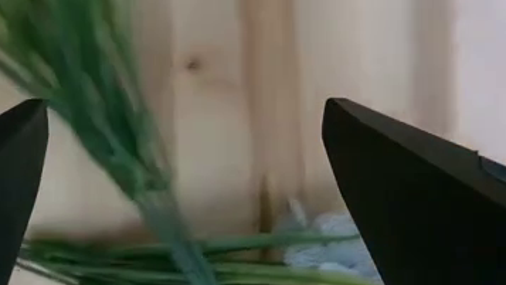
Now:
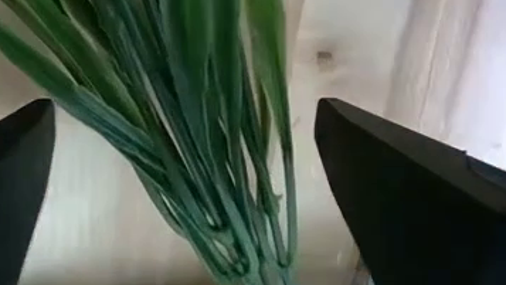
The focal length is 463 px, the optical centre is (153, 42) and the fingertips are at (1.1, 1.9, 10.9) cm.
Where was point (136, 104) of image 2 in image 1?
[69, 96]
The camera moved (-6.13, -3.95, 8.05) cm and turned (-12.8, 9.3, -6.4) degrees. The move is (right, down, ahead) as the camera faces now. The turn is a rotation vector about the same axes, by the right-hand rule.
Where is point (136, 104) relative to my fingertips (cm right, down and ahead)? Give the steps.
Match in image 1: (69, 96)
Lens distortion: small
Corrected for the turn = (69, 96) rotated by (12.8, -9.3, 6.4) degrees = (-12, -22)
Disparity in x = -12 - 136 = -148 px
Pixels from centre = -12 - 153 = -165 px
Depth = (focal length * move right - pixels from centre * move ahead) / disparity = (463 * (-6.13) - (-165) * 8.05) / (-148) = (-2838.19 - (-1328.25)) / (-148) = -1509.94 / (-148) = 10.2 cm
Right of the camera = (x - centre x) * depth / focal length = (136 - 153) * 10.2 / 463 = -0.4 cm
Down from the camera = (y - centre y) * depth / focal length = (104 - 42) * 10.2 / 463 = 1.4 cm
From the fingertips = (right, down, depth) - fingertips = (-0.4, 1.4, 10.2) - (1.1, 1.9, 10.9) = (-1.5, -0.5, -0.7) cm
Between the fingers? yes
